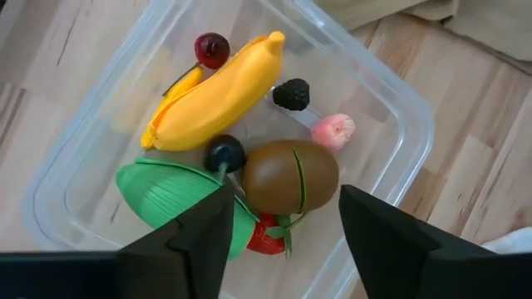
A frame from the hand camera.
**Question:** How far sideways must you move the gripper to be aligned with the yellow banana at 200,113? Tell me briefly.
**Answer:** About 0.05 metres left.

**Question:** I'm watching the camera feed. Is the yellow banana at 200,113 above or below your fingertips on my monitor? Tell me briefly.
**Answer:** The yellow banana at 200,113 appears above the fingertips in the image.

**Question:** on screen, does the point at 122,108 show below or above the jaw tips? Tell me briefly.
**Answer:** In the camera image, the point at 122,108 is above the jaw tips.

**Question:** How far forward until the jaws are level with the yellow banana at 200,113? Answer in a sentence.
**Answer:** I'd say 0.06 metres.

